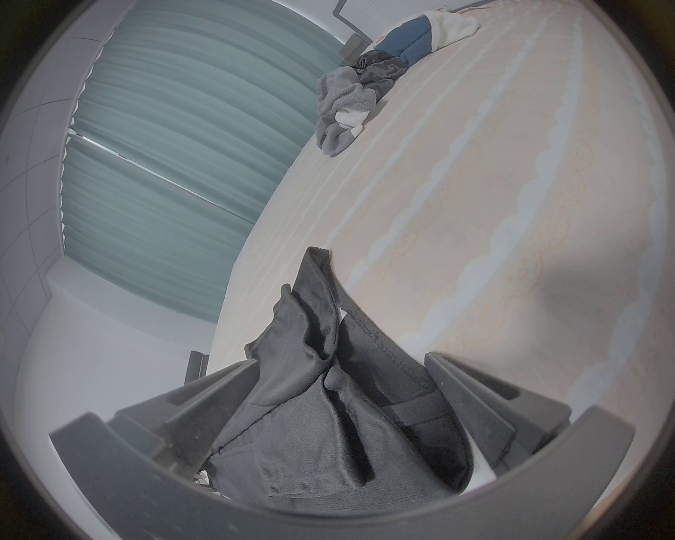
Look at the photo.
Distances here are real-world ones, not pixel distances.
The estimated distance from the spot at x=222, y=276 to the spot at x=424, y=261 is 2.146m.
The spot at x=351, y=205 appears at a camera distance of 0.216m.
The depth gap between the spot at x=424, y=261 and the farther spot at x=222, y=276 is 1.693m.
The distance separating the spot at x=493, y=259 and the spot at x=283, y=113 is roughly 1.641m.
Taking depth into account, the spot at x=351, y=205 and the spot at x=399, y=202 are 0.079m apart.
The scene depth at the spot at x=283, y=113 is 1.094m.
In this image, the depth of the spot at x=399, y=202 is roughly 0.150m.
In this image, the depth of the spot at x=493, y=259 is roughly 0.077m.
